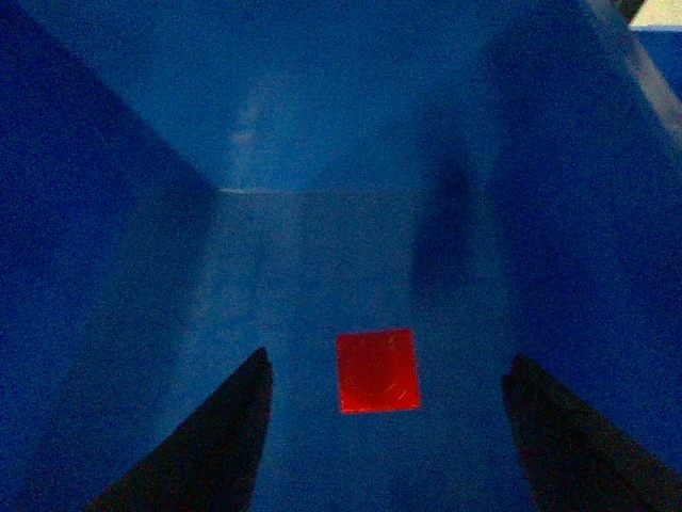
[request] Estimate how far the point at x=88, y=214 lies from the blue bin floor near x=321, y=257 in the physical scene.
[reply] 17.5 centimeters
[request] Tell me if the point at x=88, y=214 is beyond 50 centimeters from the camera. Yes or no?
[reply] no
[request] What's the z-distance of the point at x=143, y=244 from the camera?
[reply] 34.0 centimeters
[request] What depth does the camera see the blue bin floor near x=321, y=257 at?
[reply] 33.0 centimeters
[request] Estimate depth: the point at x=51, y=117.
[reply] 27.6 centimeters
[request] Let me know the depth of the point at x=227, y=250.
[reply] 33.6 centimeters
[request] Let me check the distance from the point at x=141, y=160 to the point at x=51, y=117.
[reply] 7.2 centimeters
